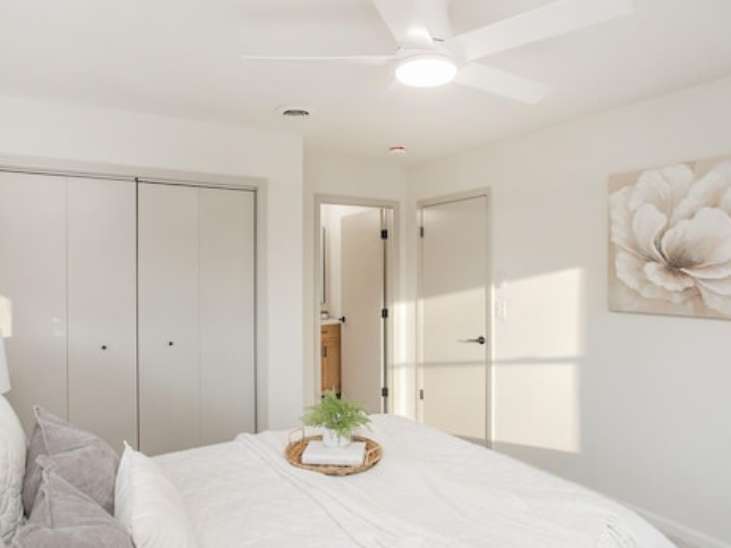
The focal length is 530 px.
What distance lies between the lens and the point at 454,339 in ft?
14.7

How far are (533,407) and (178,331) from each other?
2500 millimetres

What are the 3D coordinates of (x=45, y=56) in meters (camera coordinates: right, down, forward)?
(-1.47, -1.00, 2.43)

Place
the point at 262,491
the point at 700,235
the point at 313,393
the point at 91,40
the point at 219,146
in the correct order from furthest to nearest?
the point at 313,393 → the point at 219,146 → the point at 700,235 → the point at 91,40 → the point at 262,491

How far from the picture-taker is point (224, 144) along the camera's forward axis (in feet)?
11.8

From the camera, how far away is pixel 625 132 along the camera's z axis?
10.4ft

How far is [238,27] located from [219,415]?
8.28ft

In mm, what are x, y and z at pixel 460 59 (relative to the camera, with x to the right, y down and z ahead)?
(335, -757, 1884)

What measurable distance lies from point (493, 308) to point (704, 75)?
78.7 inches

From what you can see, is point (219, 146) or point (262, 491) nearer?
point (262, 491)

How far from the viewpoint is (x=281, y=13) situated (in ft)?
6.63

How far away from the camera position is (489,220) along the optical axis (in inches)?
161

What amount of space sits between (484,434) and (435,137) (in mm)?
2293

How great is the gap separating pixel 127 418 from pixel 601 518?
111 inches

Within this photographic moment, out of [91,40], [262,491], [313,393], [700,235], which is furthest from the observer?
[313,393]

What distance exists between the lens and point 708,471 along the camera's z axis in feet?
9.14

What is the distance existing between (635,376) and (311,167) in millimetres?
2862

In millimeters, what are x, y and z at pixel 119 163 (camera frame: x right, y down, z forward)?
(-1524, -682, 3281)

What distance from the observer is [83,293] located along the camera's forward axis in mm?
3199

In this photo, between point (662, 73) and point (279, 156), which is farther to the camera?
point (279, 156)

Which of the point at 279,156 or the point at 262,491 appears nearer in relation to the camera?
the point at 262,491

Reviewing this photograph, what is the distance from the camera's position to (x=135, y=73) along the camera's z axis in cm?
264

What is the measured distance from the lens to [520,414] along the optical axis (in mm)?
3819
